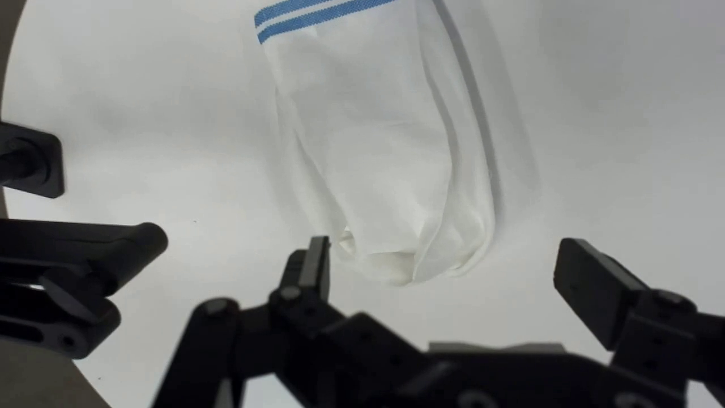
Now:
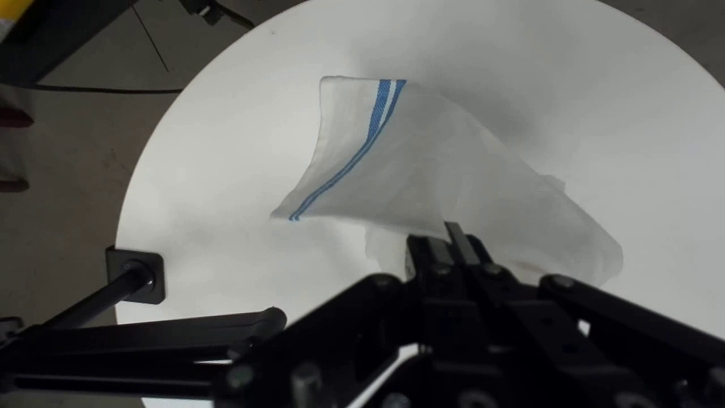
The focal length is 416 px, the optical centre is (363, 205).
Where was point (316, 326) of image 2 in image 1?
on the gripper
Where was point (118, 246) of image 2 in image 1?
[4, 118]
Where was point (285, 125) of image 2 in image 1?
out of view
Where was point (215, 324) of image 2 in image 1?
[60, 234]
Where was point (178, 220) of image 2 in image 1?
[79, 96]
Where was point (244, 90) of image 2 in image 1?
out of view
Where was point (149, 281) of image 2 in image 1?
[42, 168]
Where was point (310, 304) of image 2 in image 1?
[239, 228]
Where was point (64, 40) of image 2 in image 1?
out of view
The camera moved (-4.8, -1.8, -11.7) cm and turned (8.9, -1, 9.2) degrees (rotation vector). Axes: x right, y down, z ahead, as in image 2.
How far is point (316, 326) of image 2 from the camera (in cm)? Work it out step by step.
Match in image 1: it moves with the camera, so can't triangulate
Depth by eye: about 10.1 cm
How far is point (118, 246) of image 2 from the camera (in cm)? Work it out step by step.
Match in image 1: (4, 118)
Lens distortion: small
Without the rotation = (4, 118) rotated by (-8.9, 1, -9.2) degrees = (16, 240)
Shift in x = 16 - 118 = -102 px
Pixels from centre = 16 - 363 = -347 px
Depth = (focal length * move right - pixels from centre * move ahead) / shift = (416 * (-4.8) - (-347) * (-11.7)) / (-102) = (-1996.8 - 4059.9) / (-102) = -6056.7 / (-102) = 59.4 cm
